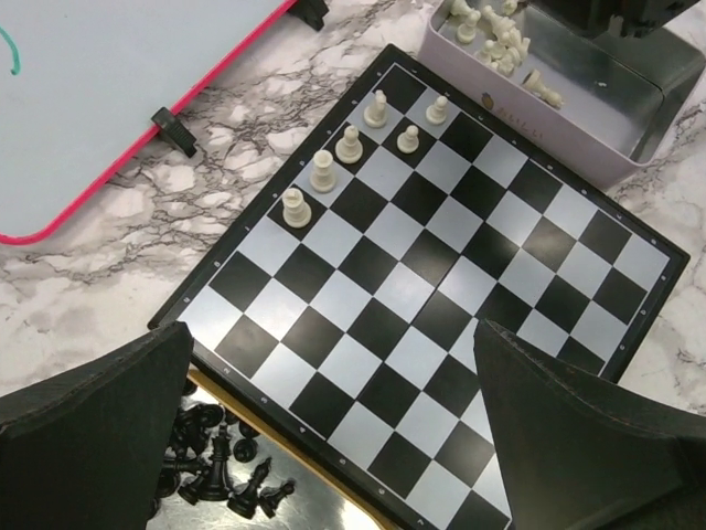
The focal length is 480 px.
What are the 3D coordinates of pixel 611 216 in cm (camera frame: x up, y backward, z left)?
(3.6, -35.9, -19.5)

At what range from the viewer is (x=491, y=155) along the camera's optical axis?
0.36 m

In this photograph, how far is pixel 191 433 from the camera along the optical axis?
0.31 m

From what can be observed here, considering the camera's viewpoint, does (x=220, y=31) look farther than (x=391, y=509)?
Yes

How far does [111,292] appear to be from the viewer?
339mm

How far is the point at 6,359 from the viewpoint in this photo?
0.32 meters

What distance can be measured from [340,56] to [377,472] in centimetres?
31.7

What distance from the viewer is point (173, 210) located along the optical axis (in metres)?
0.35

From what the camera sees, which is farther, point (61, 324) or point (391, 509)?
point (61, 324)

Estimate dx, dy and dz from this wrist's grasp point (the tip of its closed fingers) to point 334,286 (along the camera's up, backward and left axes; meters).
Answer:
(0.006, -0.184, 0.006)

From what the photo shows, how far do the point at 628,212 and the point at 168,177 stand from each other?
349 mm

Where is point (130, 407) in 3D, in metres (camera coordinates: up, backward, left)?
(-0.032, -0.106, 0.050)

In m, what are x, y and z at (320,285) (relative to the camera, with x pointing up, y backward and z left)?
(-0.014, -0.332, 0.023)

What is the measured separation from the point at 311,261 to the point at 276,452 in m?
0.13

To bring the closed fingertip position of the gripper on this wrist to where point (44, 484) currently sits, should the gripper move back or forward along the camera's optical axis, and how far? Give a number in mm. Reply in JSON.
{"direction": "back", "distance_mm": 72}

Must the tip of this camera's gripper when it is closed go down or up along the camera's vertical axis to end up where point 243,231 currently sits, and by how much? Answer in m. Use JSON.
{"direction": "up", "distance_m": 0.044}

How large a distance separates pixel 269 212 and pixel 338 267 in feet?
0.21

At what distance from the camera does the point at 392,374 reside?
0.32 m

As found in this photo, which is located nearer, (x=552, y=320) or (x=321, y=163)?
(x=321, y=163)

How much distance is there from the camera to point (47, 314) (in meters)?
0.33

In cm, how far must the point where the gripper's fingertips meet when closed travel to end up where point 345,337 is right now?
18.0

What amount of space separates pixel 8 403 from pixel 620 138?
43.2cm

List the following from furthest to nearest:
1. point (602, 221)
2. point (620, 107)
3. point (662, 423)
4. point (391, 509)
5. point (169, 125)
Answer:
point (620, 107)
point (602, 221)
point (169, 125)
point (391, 509)
point (662, 423)

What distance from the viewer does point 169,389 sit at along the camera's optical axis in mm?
129

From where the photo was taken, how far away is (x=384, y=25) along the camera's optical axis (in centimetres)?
40.0

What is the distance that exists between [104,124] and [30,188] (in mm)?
62

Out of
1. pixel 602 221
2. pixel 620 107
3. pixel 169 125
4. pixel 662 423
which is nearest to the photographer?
pixel 662 423
